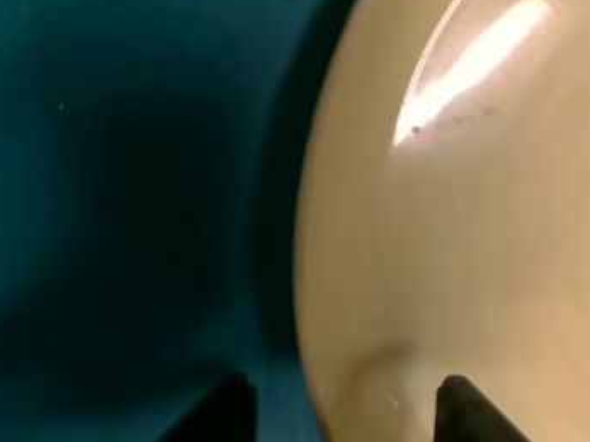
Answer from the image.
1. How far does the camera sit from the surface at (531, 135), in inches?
Depth: 4.0 in.
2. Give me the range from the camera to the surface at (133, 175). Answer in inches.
Looks like 3.9 in.
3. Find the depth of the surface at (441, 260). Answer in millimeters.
Close to 104 mm.
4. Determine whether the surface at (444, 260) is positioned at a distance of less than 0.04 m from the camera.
no
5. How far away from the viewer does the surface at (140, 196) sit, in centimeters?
Around 10.1 cm.
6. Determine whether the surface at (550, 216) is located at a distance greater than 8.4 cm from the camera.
yes
